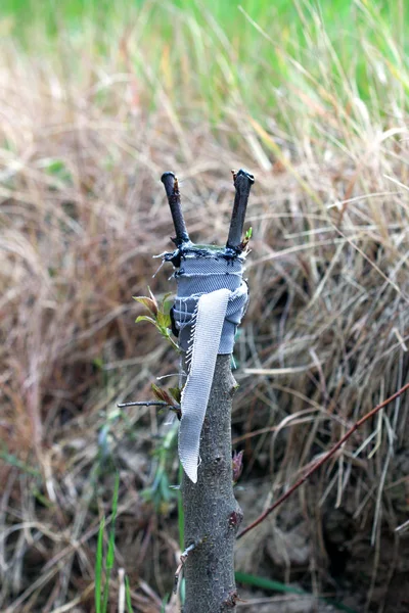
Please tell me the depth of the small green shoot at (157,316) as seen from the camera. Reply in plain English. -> The depth of the small green shoot at (157,316) is 54.5 centimetres.
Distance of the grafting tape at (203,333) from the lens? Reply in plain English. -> The grafting tape at (203,333) is at a depth of 52.0 centimetres.
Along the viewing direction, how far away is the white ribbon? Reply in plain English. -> The white ribbon sits 51.3 centimetres from the camera.
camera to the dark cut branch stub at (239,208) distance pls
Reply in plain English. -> The dark cut branch stub at (239,208) has a depth from the camera of 51.7 centimetres.
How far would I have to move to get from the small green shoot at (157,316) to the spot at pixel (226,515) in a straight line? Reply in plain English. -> Measured point to point, the small green shoot at (157,316) and the spot at pixel (226,515) are 11.0 centimetres apart.
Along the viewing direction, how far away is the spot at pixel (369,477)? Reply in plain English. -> From the viewpoint of this photo, the spot at pixel (369,477) is 81.0 centimetres away.
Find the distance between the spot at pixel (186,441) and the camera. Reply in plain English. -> The range from the camera to the spot at pixel (186,441) is 51.2 centimetres.
